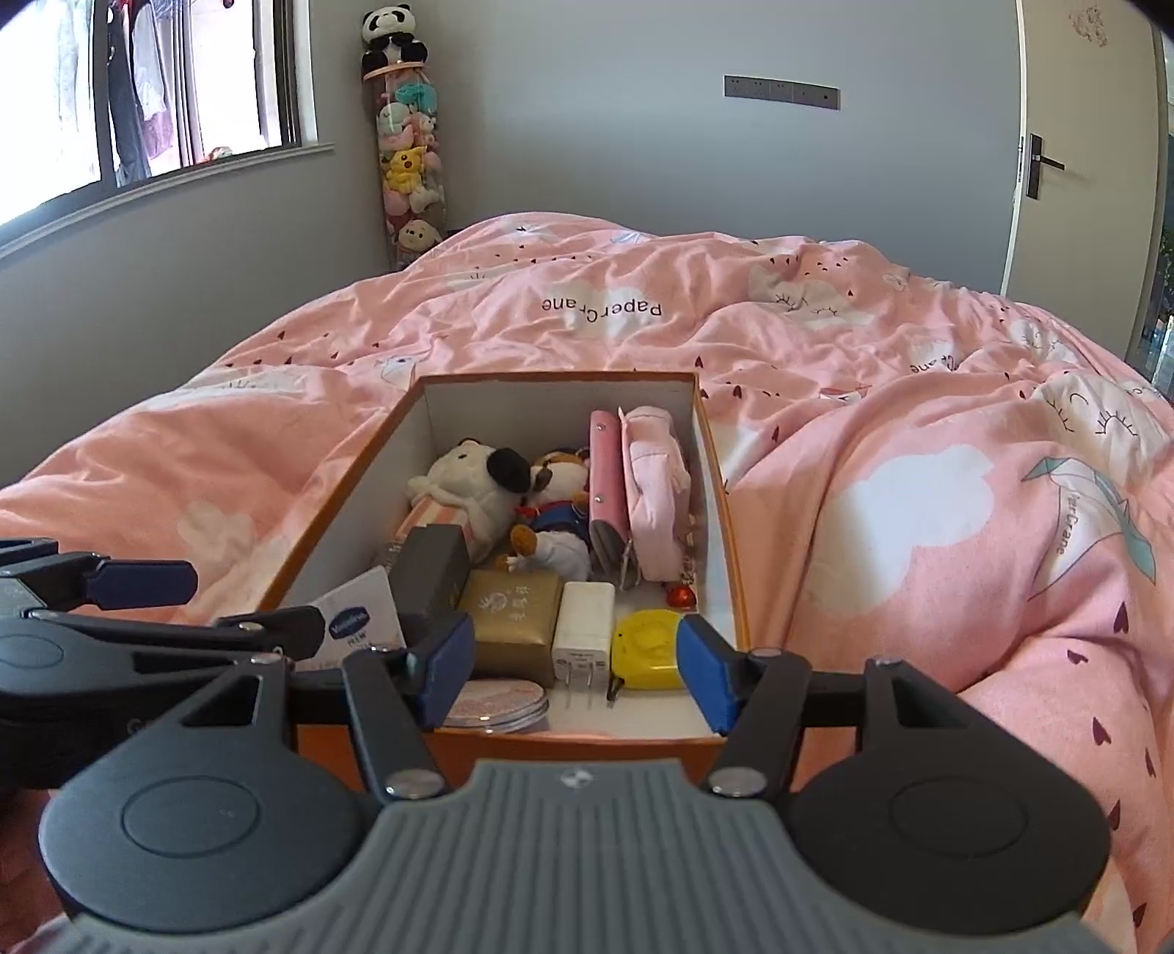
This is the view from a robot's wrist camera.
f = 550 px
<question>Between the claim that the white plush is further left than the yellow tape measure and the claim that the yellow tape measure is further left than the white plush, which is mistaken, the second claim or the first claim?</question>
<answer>the second claim</answer>
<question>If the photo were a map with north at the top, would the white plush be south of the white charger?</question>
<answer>no</answer>
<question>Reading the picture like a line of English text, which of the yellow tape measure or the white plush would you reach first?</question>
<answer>the white plush</answer>
